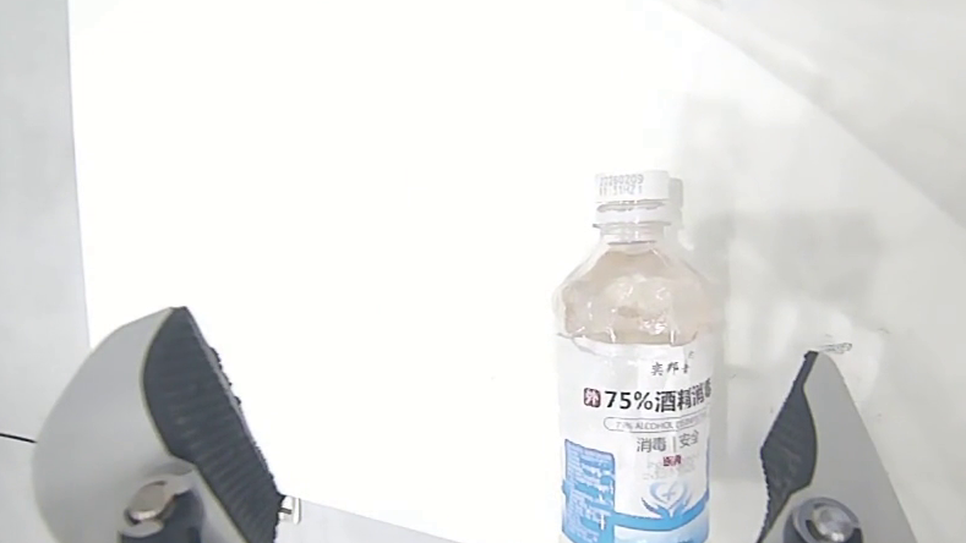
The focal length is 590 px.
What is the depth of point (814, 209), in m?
0.24
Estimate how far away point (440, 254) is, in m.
0.29
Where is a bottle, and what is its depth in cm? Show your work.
Pixel: (637, 312)
Endpoints: (559, 392), (713, 389)
Apparent size = sqrt((713 - 559)**2 + (392 - 389)**2) = 154 px
Actual size ~ 6.0 cm
Depth = focal length * actual size / apparent size = 590 * 6.0 / 154 = 23.0 cm
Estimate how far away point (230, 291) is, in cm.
33.6
